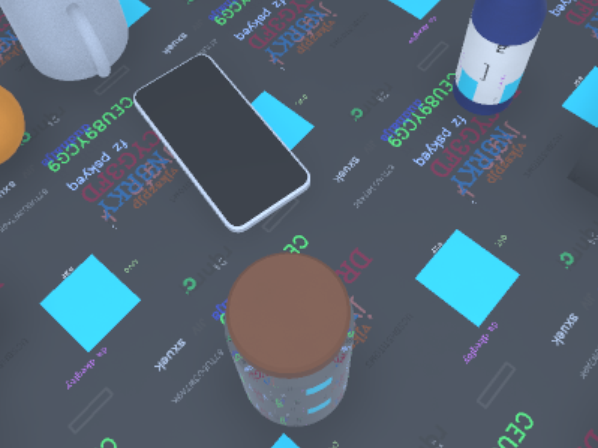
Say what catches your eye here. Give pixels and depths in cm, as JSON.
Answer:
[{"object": "phone", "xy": [222, 143], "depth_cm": 56.7}]

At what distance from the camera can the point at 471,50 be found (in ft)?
1.732

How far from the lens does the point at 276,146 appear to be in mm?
565

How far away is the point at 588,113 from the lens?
22.83 inches

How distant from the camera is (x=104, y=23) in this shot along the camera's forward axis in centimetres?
57.1

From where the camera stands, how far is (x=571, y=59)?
1.971ft
